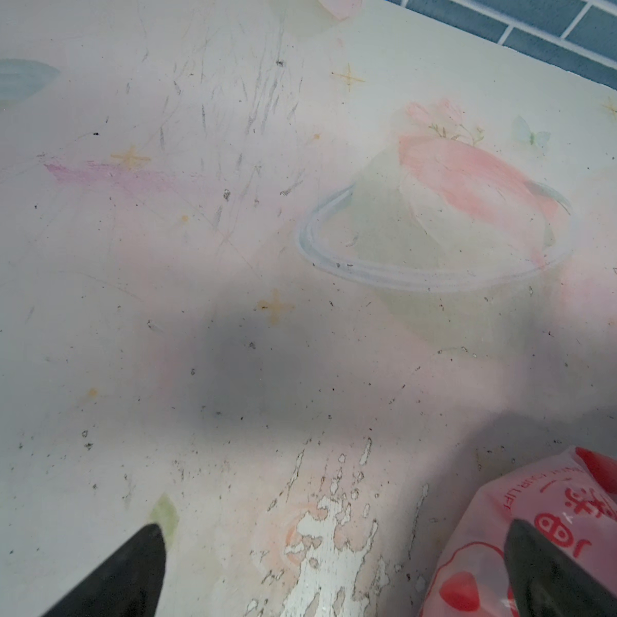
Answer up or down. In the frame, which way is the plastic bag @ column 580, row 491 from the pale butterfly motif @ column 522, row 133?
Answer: down
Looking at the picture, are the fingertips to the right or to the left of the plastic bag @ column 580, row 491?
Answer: left
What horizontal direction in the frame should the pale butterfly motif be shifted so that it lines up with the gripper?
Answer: left
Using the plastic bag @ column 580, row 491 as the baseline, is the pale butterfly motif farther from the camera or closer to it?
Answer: farther
